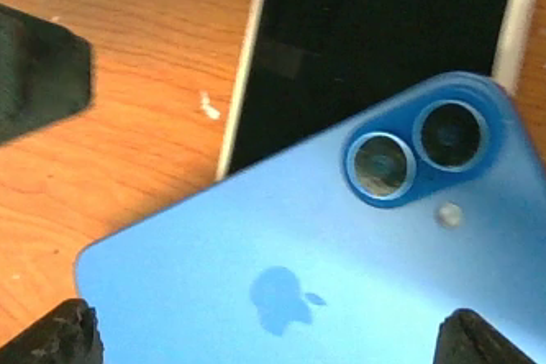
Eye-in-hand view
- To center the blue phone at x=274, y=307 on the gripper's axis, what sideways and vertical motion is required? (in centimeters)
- right: 0.1 cm, down: 5.0 cm
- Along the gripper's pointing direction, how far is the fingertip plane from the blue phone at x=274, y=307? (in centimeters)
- approx. 5.6 cm
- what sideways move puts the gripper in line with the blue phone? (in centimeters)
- right: 0.1 cm
